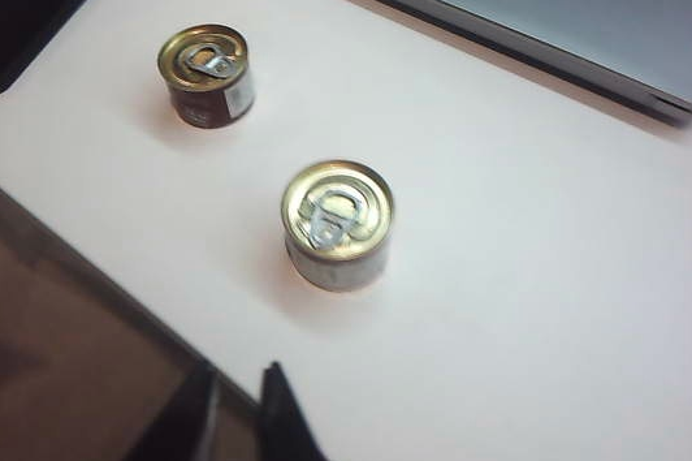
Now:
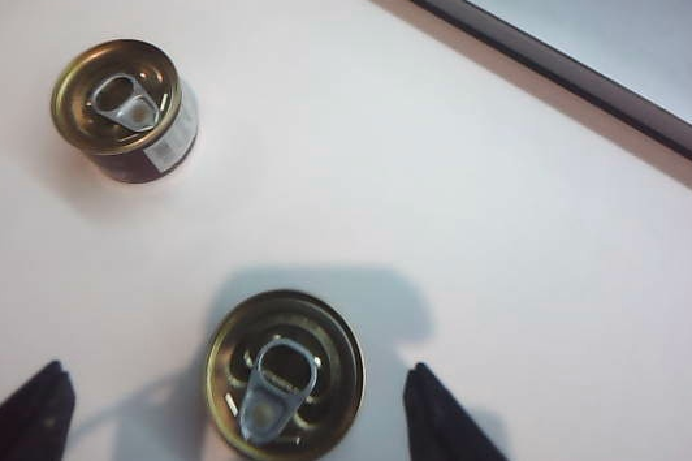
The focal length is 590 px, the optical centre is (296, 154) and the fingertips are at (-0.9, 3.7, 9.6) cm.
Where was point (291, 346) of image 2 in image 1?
[342, 194]
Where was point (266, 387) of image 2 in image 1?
[326, 217]
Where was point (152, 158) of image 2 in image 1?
[228, 101]
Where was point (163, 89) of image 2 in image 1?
[237, 55]
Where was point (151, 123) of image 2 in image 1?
[230, 72]
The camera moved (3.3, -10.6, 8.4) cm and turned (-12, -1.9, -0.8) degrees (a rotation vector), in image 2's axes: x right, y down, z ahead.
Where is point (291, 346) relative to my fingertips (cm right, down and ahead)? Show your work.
Match in image 1: (342, 194)
Lens distortion: small
Without the rotation = (342, 194) rotated by (12, 1.9, 0.8) degrees = (363, 71)
Parallax in y = 71 - 346 = -275 px
Pixels from centre = 71 - 154 = -83 px
Depth = (focal length * move down - pixels from centre * move ahead) / parallax = (590 * (-10.6) - (-83) * 8.4) / (-275) = (-6254 - (-697.2)) / (-275) = -5556.8 / (-275) = 20.2 cm
Right of the camera = (x - centre x) * depth / focal length = (291 - 296) * 20.2 / 590 = -0.2 cm
Down from the camera = (y - centre y) * depth / focal length = (346 - 154) * 20.2 / 590 = 6.6 cm
Offset = (right, down, depth) - fingertips = (-0.2, 6.6, 20.2) - (-0.9, 3.7, 9.6) = (0.7, 2.9, 10.6) cm
Would closing now pinch that exact spot? no
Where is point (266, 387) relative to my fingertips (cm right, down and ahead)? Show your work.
Match in image 1: (326, 217)
Lens distortion: small
Without the rotation = (326, 217) rotated by (12, 1.9, 0.8) degrees = (346, 94)
Parallax in y = 94 - 387 = -293 px
Pixels from centre = 94 - 154 = -60 px
Depth = (focal length * move down - pixels from centre * move ahead) / parallax = (590 * (-10.6) - (-60) * 8.4) / (-293) = (-6254 - (-504)) / (-293) = -5750 / (-293) = 19.6 cm
Right of the camera = (x - centre x) * depth / focal length = (266 - 296) * 19.6 / 590 = -1.0 cm
Down from the camera = (y - centre y) * depth / focal length = (387 - 154) * 19.6 / 590 = 7.7 cm
Offset = (right, down, depth) - fingertips = (-1.0, 7.7, 19.6) - (-0.9, 3.7, 9.6) = (-0.1, 4.0, 10.0) cm
Would closing now pinch that exact spot? no
